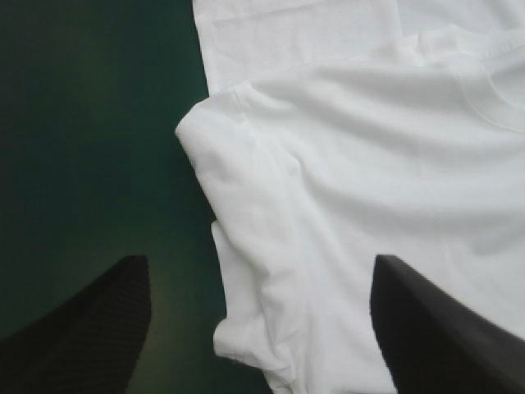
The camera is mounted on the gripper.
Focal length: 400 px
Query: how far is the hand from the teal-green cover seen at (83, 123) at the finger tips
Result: Approximately 11.1 inches.
